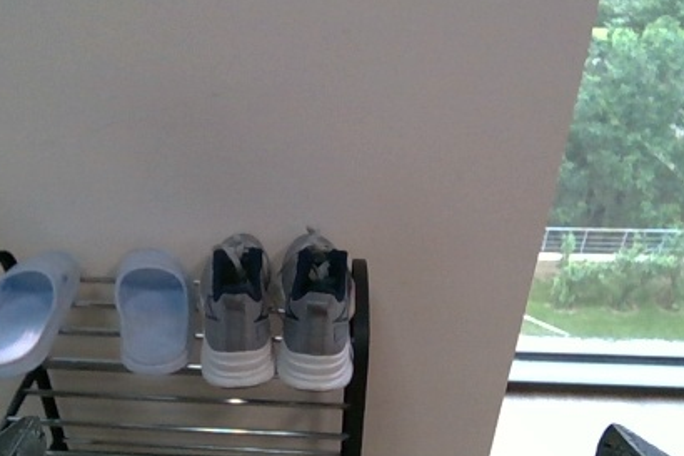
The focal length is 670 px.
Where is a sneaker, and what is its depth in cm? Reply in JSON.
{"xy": [236, 283], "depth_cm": 70.5}
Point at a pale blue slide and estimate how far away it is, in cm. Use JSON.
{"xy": [30, 299], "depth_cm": 74.6}
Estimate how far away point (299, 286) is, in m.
0.678
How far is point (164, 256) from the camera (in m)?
0.801
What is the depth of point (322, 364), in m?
0.700
